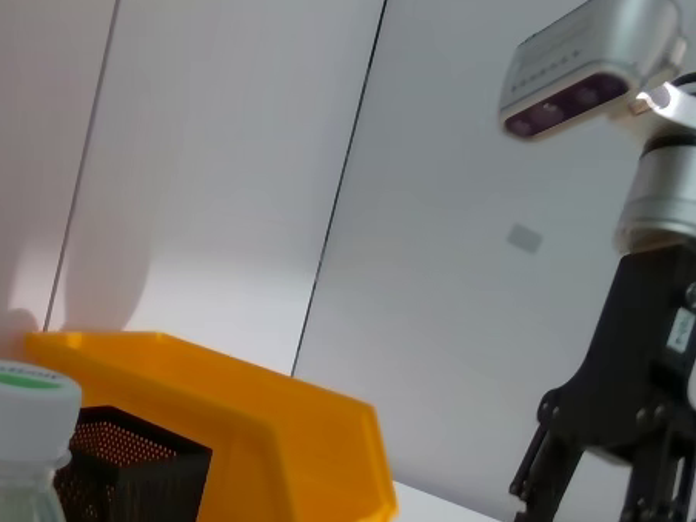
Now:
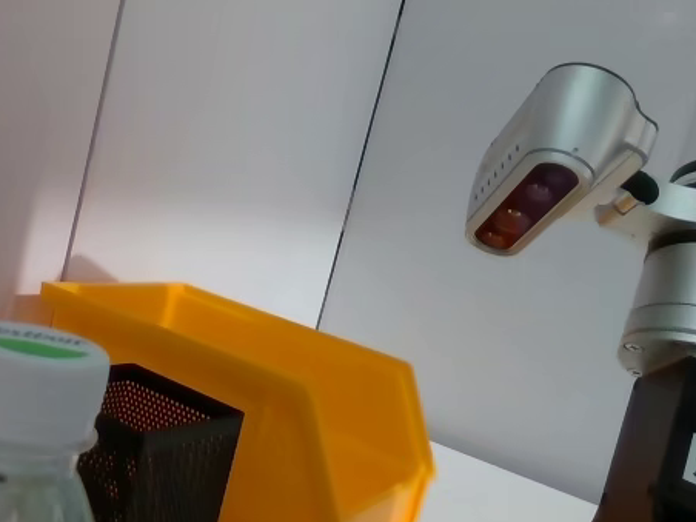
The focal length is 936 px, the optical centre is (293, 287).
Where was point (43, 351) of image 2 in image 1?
[25, 383]
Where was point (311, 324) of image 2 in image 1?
[285, 372]
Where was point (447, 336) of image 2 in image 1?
[415, 381]
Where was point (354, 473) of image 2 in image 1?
[321, 510]
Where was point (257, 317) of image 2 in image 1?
[230, 363]
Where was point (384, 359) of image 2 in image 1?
[347, 401]
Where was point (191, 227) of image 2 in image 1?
[168, 278]
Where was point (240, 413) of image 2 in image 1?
[209, 450]
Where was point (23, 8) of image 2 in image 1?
[10, 80]
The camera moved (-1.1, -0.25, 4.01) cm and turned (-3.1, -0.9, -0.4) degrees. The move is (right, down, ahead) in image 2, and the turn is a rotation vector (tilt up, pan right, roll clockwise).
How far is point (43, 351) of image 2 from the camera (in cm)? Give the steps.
In image 1: (25, 383)
Lens distortion: small
With the camera's turn undone = (25, 383) rotated by (3.1, 0.9, 0.4) degrees = (41, 330)
Shift in y = 330 - 351 = -21 px
Pixels from centre = 330 - 287 = 43 px
Depth = (focal length × move down - pixels from centre × move ahead) / shift = (936 × (-0.25) - 43 × 4.01) / (-21) = (-234 - 172.43) / (-21) = -406.43 / (-21) = 19.4 cm
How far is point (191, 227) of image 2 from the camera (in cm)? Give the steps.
In image 1: (168, 278)
Lens distortion: small
With the camera's turn undone = (168, 278) rotated by (3.1, 0.9, 0.4) degrees = (183, 227)
Shift in x = 183 - 191 = -8 px, too small to triangulate
Estimated depth ≈ 69.1 cm
